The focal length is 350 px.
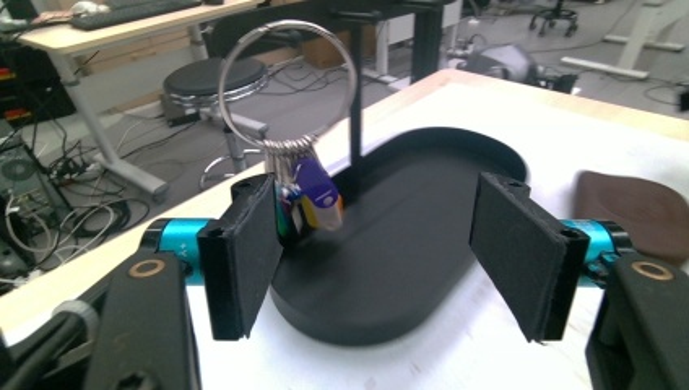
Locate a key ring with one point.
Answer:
(288,80)

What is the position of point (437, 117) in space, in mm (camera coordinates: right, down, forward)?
(135, -112, 513)

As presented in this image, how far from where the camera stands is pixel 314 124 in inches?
72.29

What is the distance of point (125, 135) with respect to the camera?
1.879 metres

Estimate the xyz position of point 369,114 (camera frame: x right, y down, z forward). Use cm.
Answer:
(3.8, -12.2, 53.8)

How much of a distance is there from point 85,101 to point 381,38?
1553mm

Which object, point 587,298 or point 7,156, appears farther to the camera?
point 7,156

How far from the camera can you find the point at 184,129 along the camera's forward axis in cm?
189.7

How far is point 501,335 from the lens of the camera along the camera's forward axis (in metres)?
0.247

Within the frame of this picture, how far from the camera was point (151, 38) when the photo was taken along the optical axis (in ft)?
4.917

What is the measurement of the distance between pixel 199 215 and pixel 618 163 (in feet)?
1.558

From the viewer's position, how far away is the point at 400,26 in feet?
6.820

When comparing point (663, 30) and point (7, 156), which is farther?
point (663, 30)

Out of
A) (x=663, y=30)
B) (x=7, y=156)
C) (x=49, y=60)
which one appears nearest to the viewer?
(x=7, y=156)

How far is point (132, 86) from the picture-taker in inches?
59.67

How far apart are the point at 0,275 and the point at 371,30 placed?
227.3 cm

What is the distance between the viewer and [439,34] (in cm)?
129.5

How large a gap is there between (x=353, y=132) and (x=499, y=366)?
0.722 feet
